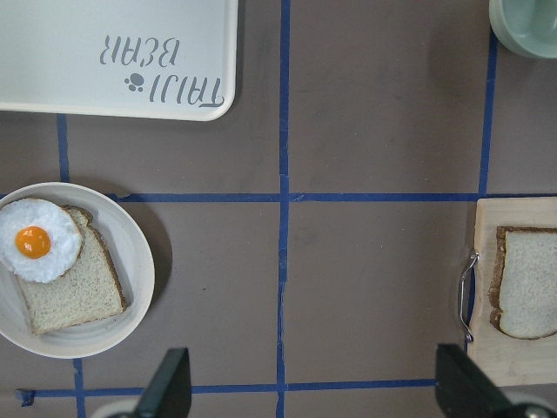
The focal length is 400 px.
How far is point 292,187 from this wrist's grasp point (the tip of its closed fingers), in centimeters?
31.5

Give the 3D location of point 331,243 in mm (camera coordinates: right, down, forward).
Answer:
(60, 40, 477)

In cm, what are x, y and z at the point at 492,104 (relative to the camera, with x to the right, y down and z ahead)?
(24.4, -12.0, 46.5)

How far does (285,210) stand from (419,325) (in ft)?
0.724

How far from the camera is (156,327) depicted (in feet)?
1.578

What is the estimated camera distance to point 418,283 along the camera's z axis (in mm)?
492

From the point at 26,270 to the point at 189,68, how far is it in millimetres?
279

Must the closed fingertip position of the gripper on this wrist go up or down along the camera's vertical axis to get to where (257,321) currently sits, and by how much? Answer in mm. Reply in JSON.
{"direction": "down", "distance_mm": 78}

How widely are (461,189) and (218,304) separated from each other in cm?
31.8

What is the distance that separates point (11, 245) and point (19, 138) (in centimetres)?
11.5

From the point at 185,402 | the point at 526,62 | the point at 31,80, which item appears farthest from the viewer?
the point at 526,62

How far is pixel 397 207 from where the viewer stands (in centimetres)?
47.6

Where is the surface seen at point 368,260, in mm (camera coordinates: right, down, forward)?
(105, 62, 483)

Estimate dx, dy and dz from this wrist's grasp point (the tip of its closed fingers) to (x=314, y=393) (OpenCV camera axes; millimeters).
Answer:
(31, 172, 345)

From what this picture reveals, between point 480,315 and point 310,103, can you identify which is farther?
point 480,315

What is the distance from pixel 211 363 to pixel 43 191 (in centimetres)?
27.4

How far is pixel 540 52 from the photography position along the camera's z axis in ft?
1.378

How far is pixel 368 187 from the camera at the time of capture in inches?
18.50

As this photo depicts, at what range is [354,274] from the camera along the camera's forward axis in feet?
1.591

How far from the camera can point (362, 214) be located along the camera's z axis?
1.556ft

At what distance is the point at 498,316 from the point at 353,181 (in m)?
0.237

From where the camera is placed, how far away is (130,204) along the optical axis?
0.457 meters

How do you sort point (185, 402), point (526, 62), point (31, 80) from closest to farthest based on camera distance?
point (185, 402)
point (31, 80)
point (526, 62)

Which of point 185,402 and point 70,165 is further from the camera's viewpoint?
point 70,165

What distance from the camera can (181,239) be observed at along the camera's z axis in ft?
1.530

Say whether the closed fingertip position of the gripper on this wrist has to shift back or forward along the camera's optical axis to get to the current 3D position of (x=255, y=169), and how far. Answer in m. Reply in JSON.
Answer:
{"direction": "forward", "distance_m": 0.299}

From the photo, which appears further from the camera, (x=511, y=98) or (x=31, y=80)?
(x=511, y=98)
